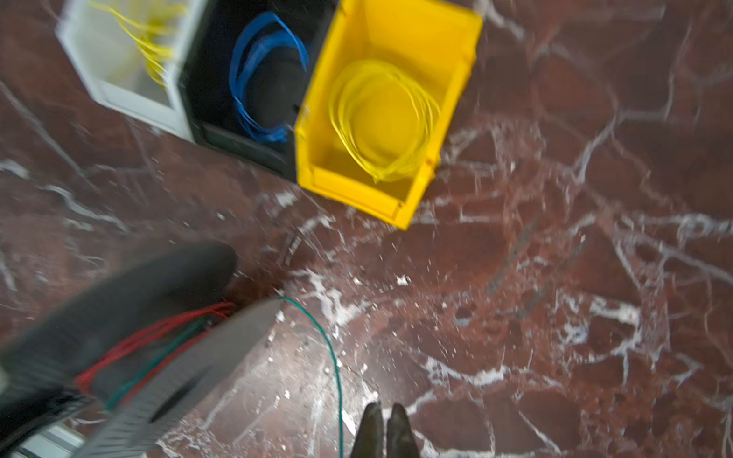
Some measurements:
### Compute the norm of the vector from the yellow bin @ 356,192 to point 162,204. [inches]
9.3 in.

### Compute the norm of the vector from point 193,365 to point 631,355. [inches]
16.2 in.

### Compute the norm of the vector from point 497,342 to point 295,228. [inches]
9.8 in.

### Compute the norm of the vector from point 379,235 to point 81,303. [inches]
9.5 in.

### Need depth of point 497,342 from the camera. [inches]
13.0 in.

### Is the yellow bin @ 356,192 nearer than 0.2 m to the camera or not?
No.

